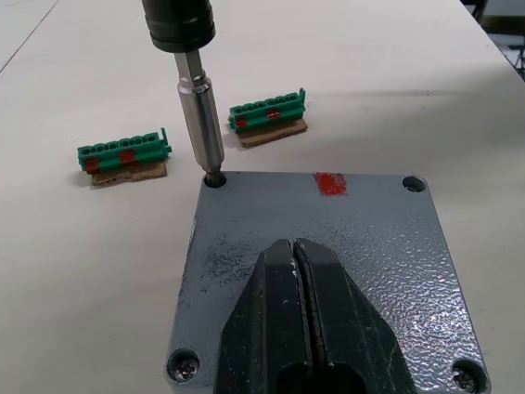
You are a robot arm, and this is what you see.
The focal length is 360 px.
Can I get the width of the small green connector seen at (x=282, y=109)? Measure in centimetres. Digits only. 1.5
